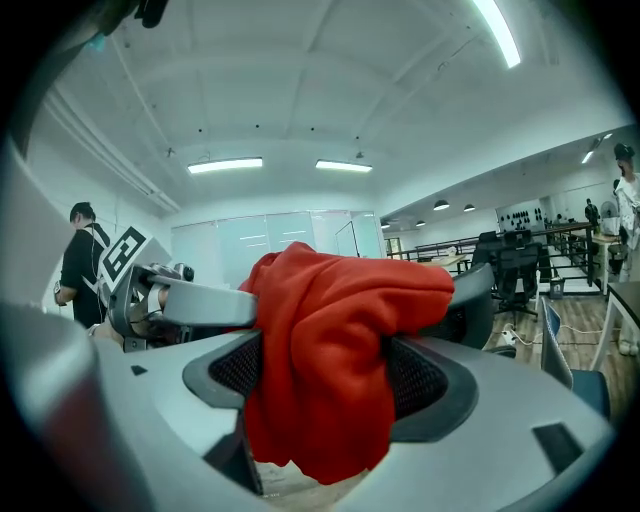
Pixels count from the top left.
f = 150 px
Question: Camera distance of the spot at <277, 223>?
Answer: 357.5 centimetres or so.

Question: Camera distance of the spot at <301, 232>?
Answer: 376.7 centimetres or so.

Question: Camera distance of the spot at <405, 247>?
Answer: 696.8 centimetres or so.

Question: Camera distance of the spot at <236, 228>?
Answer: 322.5 centimetres or so.

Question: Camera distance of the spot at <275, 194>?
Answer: 358.1 centimetres or so.

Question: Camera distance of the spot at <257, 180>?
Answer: 342.1 centimetres or so.

